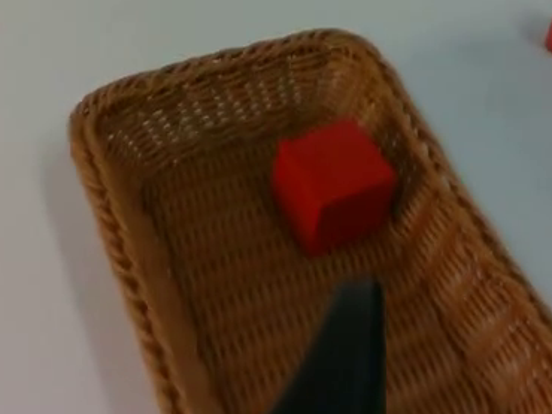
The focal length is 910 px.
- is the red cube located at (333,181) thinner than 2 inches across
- No.
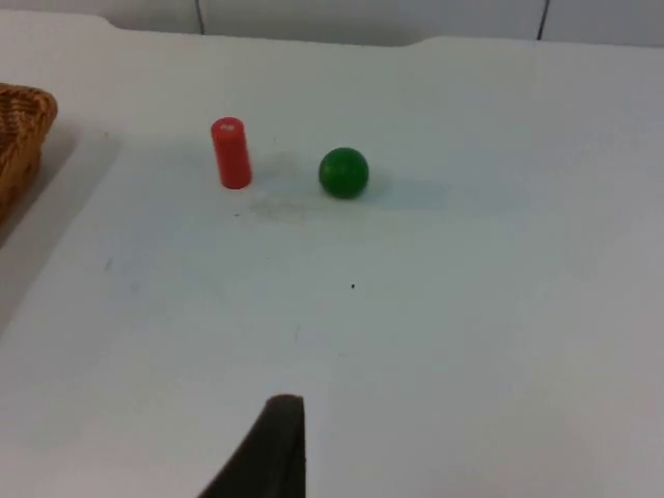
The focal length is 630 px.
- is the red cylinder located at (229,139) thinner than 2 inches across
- Yes.
